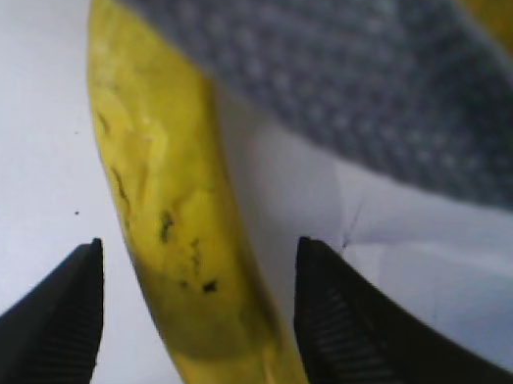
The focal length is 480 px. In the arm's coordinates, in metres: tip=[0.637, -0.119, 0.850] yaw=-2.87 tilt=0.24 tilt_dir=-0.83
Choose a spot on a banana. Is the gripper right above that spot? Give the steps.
Banana: pixel (179, 249)
Spot straight below the gripper: (196, 272)
Gap right in the picture ~ -0.003 m
Gap up in the picture ~ 0.009 m
Picture right, in the arm's axes = (cos(yaw), sin(yaw)) = (cos(-2.87), sin(-2.87)) = (-0.963, -0.268)
Picture up, in the arm's axes = (-sin(yaw), cos(yaw)) = (0.268, -0.963)
Move = gap right * picture right + gap up * picture up = -0.003 * (-0.963, -0.268) + 0.009 * (0.268, -0.963) = (0.005, -0.008) m
Target = tip + move = (0.637, -0.119) + (0.005, -0.008) = (0.642, -0.127) m
Length of the move = sqrt(0.005**2 + (-0.008)**2) = 0.009 m
Lined up (within 0.02 m)? 0.009 < 0.02, so yes
